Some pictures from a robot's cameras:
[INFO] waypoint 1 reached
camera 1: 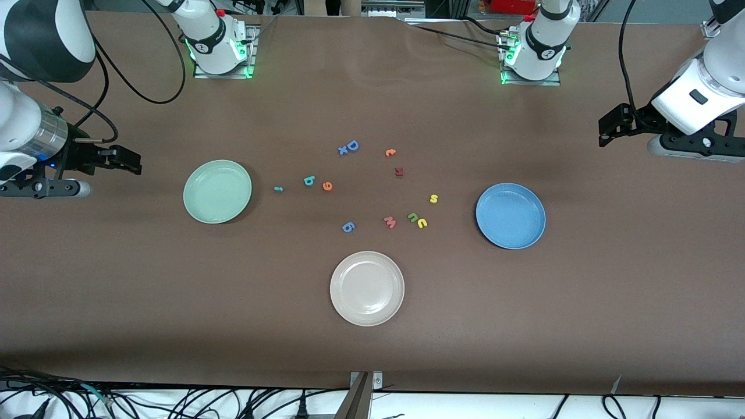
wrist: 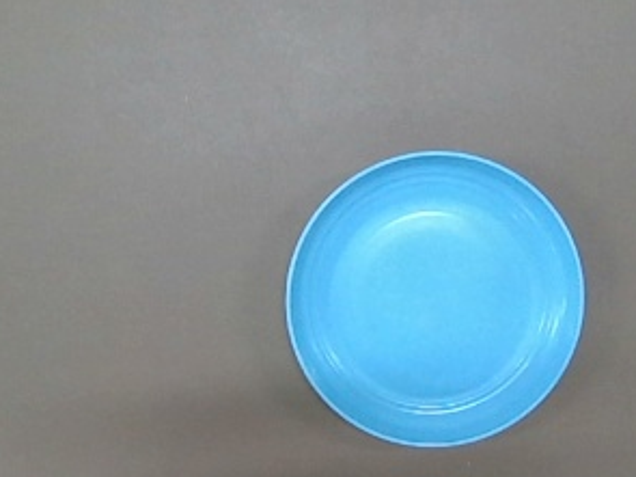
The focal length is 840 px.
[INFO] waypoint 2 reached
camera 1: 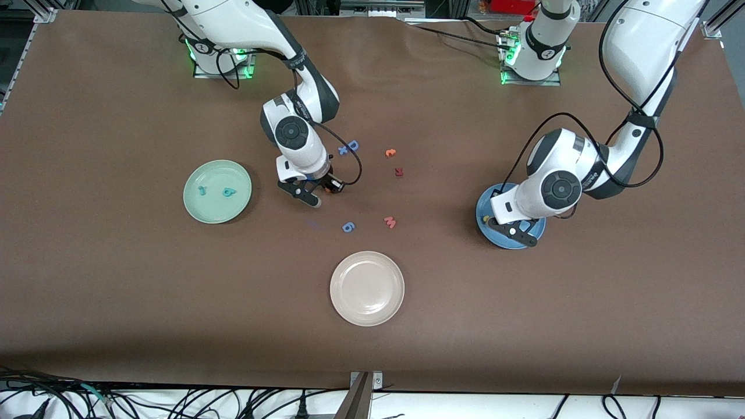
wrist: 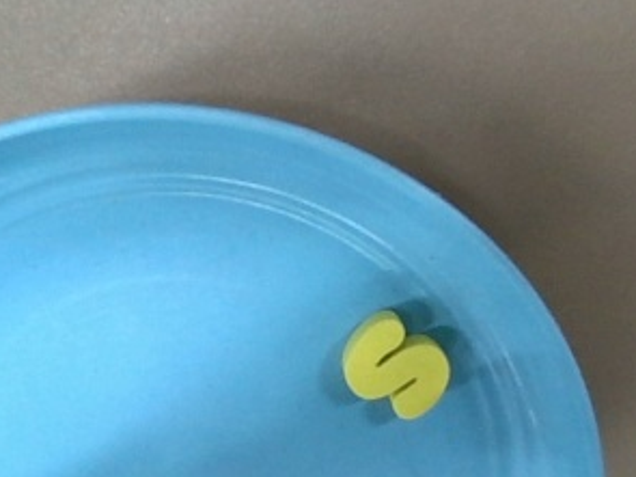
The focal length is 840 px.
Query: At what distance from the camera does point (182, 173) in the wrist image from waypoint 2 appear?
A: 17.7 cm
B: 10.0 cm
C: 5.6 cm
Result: A
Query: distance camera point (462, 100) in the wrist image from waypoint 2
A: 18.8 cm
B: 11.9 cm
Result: A
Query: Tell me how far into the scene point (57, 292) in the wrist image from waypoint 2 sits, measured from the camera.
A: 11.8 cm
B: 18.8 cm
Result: B
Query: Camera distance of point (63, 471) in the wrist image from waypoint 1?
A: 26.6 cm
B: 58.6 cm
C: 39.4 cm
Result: B
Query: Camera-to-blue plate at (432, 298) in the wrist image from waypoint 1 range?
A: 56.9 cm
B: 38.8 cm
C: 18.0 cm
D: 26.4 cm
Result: A
